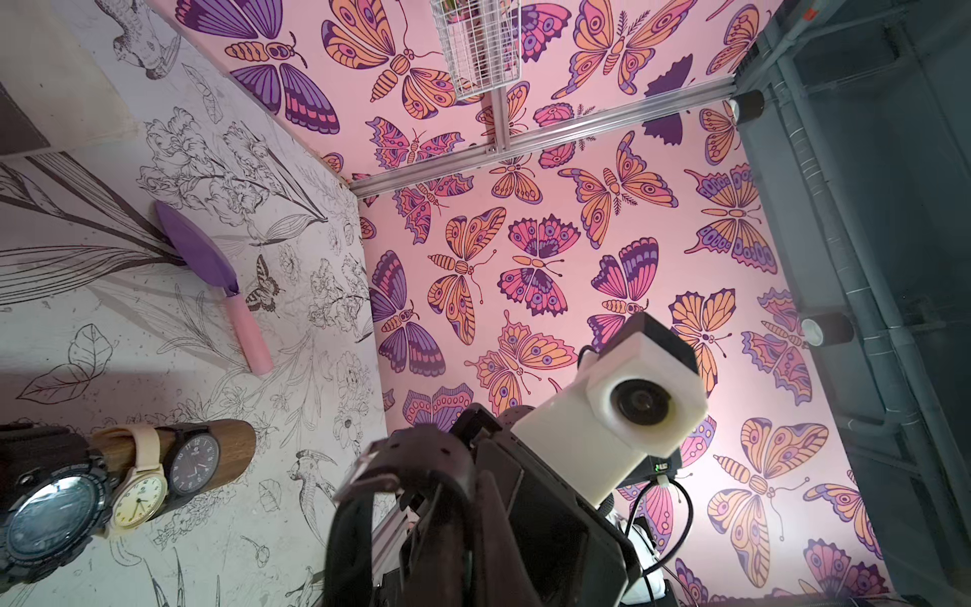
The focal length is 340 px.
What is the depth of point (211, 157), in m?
0.444
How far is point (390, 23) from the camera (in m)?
0.522
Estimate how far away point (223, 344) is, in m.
0.408
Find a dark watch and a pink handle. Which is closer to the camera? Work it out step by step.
Dark watch: pixel (190, 464), depth ≈ 25.3 cm
Pink handle: pixel (240, 317), depth ≈ 41.1 cm
Depths: 25.3 < 41.1
Closer to the camera: dark watch
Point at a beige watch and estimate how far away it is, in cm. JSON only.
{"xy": [139, 494], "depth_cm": 21.8}
